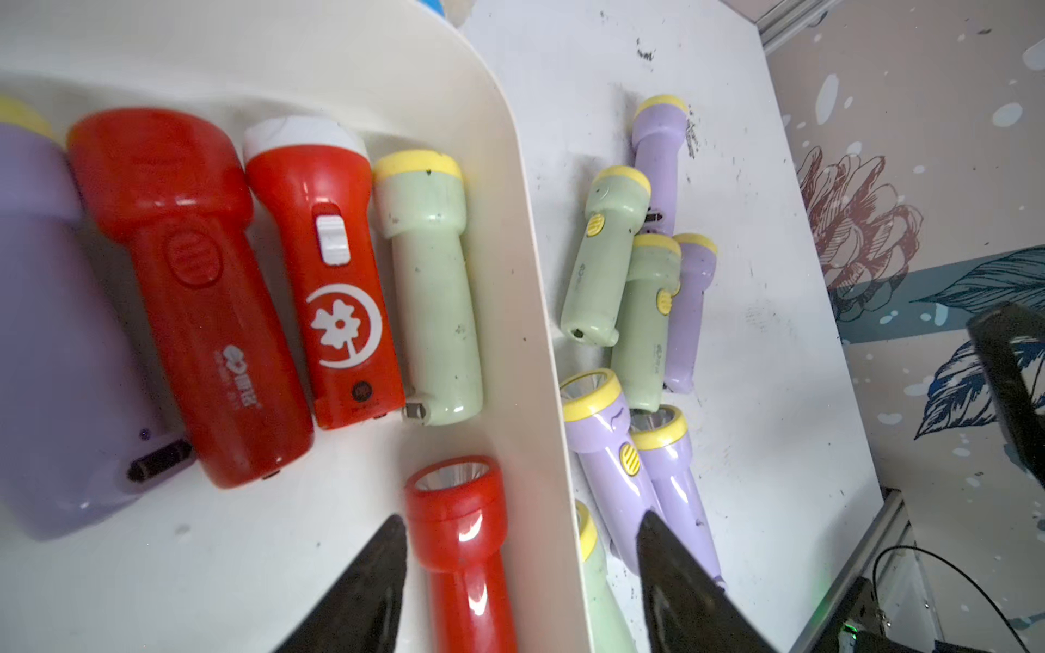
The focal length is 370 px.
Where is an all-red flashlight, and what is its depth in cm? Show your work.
Position in the image: (455, 493)
Opposite edges: (418, 559), (499, 553)
Size in pixels = √((499 − 418)² + (559 − 553)²) = 81 px
Physical size ≈ 3.4 cm
Distance from the camera = focal length × physical size / size in pixels = 370 × 3.4 / 81 = 15.5 cm
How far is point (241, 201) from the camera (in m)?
0.136
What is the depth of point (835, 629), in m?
0.370
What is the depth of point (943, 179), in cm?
48.9
